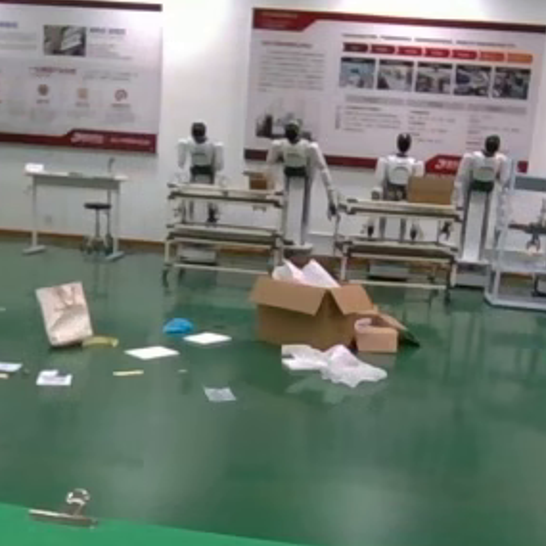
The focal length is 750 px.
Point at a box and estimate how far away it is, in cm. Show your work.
Pixel: (297, 315)
Edges: (257, 309), (355, 319)
Span in pixels = sqrt((355 - 257)**2 + (319 - 309)**2) = 99 px
Physical span ~ 59.5 cm
Depth = focal length * physical span / span in pixels = 750 * 59.5 / 99 = 450.8 cm
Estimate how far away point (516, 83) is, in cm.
668.1
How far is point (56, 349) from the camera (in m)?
4.258
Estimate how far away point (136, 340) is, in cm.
458.7
